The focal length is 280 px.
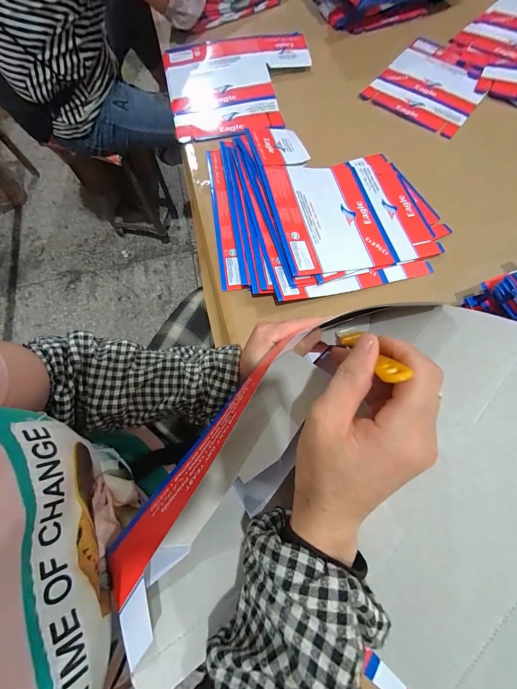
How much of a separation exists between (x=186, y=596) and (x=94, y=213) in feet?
5.92

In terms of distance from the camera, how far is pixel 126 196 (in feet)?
4.78

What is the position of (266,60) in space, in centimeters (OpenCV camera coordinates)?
(2.0, -69.9, 69.1)

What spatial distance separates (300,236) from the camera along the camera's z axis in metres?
0.48

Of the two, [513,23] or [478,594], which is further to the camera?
[513,23]

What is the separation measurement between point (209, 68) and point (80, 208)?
121.5 cm

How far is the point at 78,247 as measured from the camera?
4.767 ft

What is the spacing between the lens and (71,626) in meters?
0.15

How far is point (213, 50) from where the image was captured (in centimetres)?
67.8

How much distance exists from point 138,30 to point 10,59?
0.38 meters

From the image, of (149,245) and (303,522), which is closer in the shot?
(303,522)

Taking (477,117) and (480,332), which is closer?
(480,332)

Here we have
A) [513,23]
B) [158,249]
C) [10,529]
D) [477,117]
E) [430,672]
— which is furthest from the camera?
[158,249]

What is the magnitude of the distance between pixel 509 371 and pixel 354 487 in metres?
0.13

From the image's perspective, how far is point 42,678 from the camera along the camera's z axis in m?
0.13

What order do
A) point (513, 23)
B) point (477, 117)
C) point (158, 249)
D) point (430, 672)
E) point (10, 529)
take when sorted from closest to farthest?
point (10, 529) → point (430, 672) → point (477, 117) → point (513, 23) → point (158, 249)

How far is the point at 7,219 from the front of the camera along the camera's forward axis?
1.54 metres

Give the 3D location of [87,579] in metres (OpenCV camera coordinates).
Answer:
(-0.106, 0.146, 0.174)

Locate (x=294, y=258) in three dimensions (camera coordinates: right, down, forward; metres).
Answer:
(0.059, -0.143, 0.464)

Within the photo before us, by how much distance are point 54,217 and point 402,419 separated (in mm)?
1980

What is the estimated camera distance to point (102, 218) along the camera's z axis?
148.1 centimetres

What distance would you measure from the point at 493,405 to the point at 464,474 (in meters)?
0.05

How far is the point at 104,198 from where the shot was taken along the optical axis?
1.48 m
